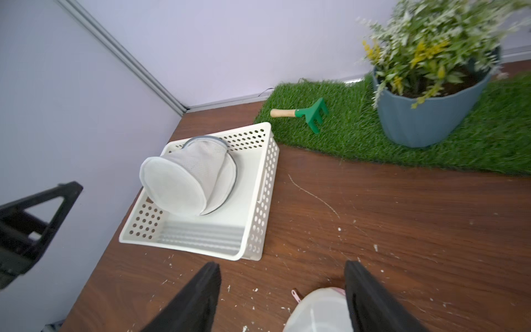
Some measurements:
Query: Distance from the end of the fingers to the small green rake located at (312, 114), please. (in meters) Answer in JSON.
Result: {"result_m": 0.37}
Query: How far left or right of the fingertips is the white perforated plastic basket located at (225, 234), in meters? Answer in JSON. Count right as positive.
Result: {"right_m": -0.11}
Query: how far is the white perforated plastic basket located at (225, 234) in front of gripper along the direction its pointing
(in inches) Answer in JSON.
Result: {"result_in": 9}
